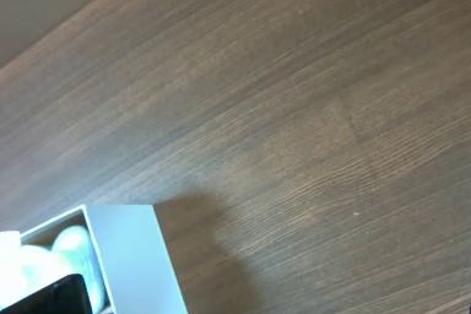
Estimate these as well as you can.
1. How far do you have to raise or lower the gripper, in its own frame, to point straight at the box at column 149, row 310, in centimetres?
down by 21.9 cm
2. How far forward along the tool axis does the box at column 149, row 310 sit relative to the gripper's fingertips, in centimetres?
about 20.0 cm
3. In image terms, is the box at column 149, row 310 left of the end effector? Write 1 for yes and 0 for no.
1
